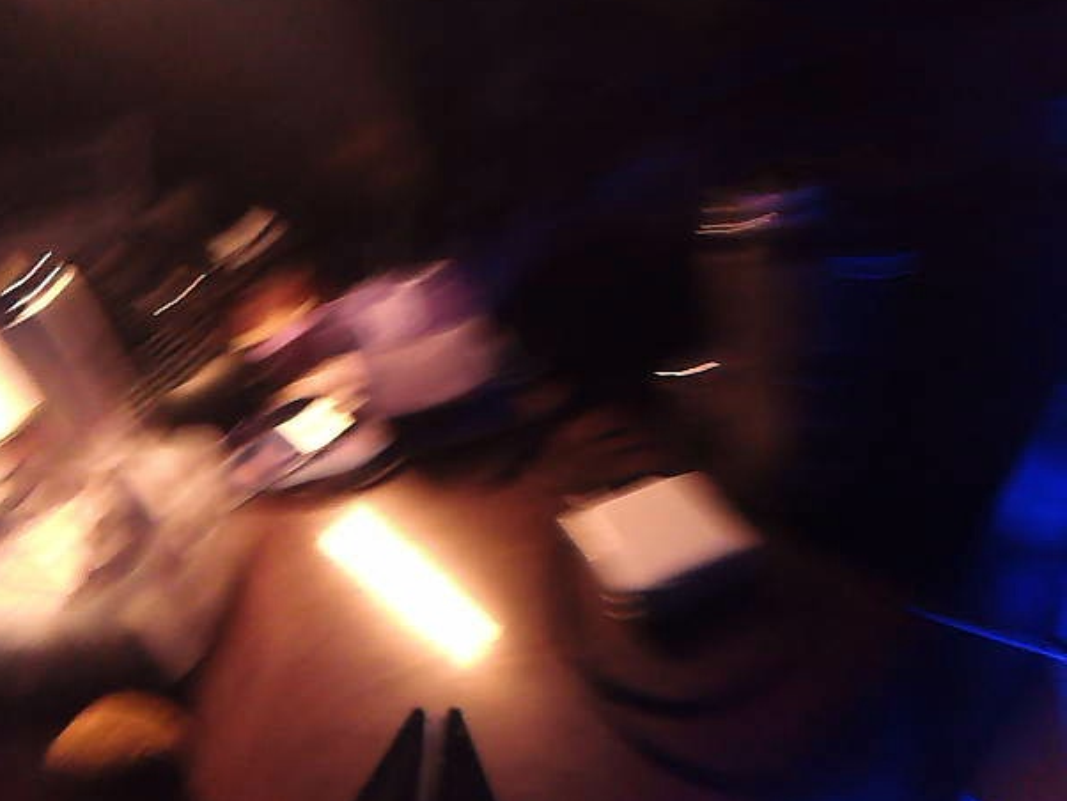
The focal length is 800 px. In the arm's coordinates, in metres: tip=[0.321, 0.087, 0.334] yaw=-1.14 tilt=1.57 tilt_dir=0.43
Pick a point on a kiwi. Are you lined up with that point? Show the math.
Kiwi: at (112, 734)
Where the gripper would land if it went straight down: below the picture
Offset right in the picture ≈ -0.234 m
Offset up in the picture ≈ 0.195 m
Picture right, in the arm's axes = (cos(yaw), sin(yaw)) = (cos(-1.14), sin(-1.14)) = (0.418, -0.909)
Picture up, in the arm's axes = (-sin(yaw), cos(yaw)) = (0.909, 0.418)
Move = offset right × picture right + offset up × picture up = -0.234 × (0.418, -0.909) + 0.195 × (0.909, 0.418) = (0.079, 0.294) m
Target = tip + move = (0.321, 0.087) + (0.079, 0.294) = (0.400, 0.381) m
Length of the move = √(0.079² + 0.294²) = 0.304 m
Lined up (within 0.02 m)? 0.304 ≥ 0.02, so no
